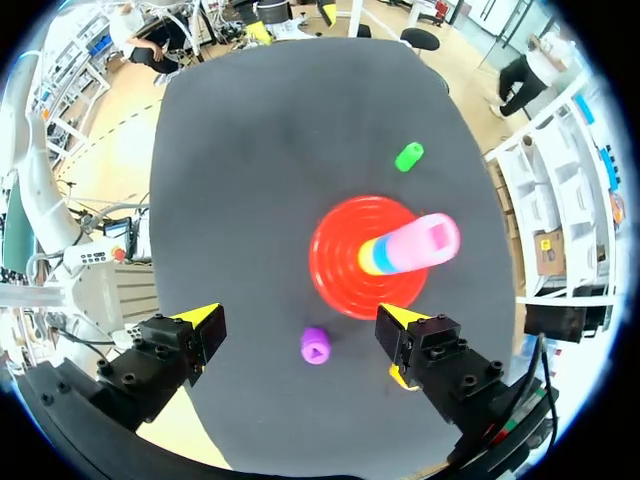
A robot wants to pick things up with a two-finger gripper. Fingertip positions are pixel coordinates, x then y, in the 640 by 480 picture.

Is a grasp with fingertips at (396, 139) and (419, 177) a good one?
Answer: Yes

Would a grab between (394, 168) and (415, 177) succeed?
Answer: No

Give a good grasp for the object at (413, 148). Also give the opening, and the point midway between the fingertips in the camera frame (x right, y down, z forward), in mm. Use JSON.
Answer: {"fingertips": [[396, 148], [419, 167]], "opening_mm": 47, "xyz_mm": [155, -117, 286]}

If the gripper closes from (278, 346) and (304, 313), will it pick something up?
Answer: No

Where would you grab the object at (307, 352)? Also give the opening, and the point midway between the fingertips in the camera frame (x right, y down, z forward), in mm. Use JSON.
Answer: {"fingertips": [[295, 343], [336, 342]], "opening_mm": 53, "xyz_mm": [10, 140, 243]}

